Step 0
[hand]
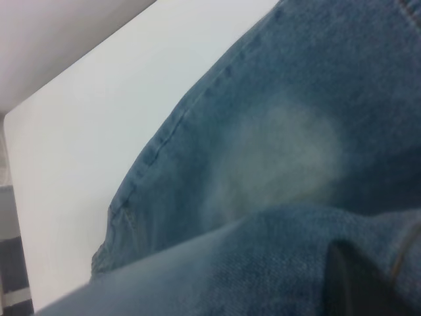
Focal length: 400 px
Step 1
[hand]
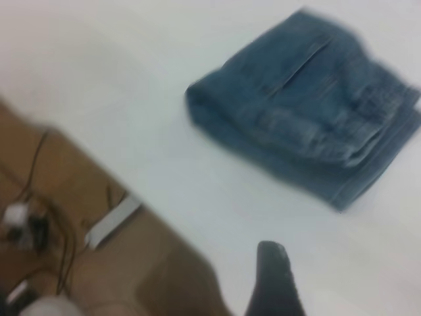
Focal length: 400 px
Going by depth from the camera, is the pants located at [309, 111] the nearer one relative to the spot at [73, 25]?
yes

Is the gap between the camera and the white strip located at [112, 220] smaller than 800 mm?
no

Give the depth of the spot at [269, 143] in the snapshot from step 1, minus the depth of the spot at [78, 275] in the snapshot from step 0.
-130 mm

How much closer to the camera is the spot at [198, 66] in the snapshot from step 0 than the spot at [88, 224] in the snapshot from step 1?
880 mm

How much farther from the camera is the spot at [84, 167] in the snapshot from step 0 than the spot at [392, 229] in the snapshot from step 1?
127 mm

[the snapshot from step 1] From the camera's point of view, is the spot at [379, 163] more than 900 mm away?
no

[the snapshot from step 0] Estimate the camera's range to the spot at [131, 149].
483 mm

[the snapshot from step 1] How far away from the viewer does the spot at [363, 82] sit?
511 mm

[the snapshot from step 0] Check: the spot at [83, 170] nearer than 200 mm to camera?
no

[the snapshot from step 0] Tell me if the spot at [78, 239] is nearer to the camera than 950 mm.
yes

